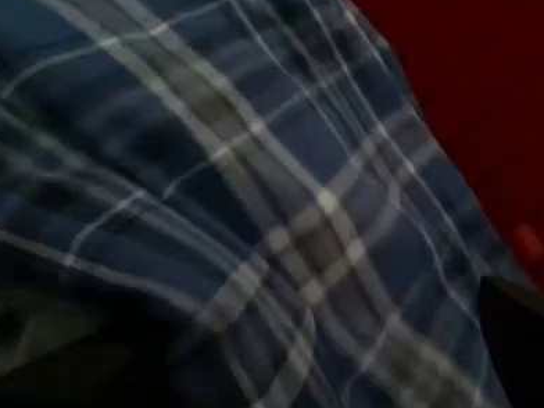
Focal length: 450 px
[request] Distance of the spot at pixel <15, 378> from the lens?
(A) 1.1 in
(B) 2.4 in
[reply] B
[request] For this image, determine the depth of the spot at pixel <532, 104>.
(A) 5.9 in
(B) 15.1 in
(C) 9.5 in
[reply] C
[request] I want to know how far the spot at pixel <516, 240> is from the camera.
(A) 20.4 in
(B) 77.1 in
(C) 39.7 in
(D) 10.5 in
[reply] D
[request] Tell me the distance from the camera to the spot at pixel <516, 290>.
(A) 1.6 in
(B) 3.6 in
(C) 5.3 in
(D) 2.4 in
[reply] B
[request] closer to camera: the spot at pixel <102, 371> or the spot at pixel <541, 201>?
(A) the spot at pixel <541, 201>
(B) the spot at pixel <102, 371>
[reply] B
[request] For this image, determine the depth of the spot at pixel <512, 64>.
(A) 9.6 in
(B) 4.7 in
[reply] A
